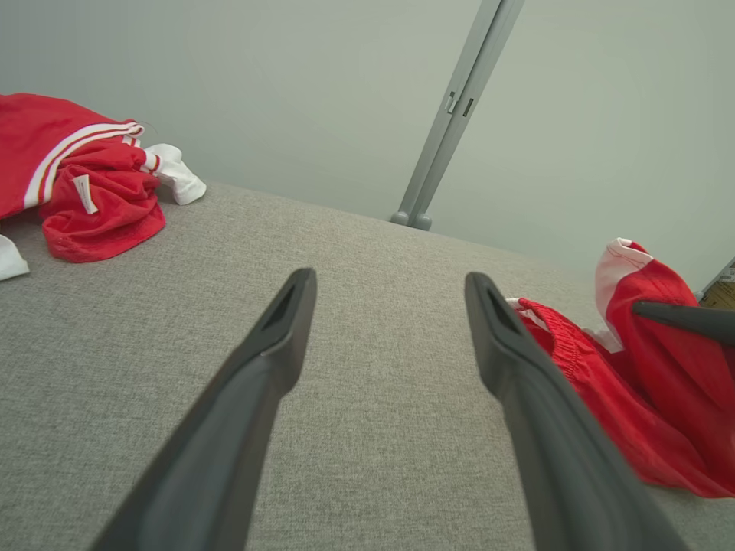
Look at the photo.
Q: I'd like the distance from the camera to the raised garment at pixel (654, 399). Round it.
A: The distance from the camera to the raised garment at pixel (654, 399) comes out to 10 inches.
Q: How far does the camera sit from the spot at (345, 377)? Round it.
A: In camera coordinates, the spot at (345, 377) has a depth of 10 inches.
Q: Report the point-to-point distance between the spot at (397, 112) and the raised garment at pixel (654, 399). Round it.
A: Going straight from the spot at (397, 112) to the raised garment at pixel (654, 399) covers 27 inches.
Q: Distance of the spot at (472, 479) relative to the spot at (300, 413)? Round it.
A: The distance from the spot at (300, 413) to the spot at (472, 479) is 4 inches.
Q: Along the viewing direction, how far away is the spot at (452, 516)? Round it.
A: The z-distance from the camera to the spot at (452, 516) is 8 inches.
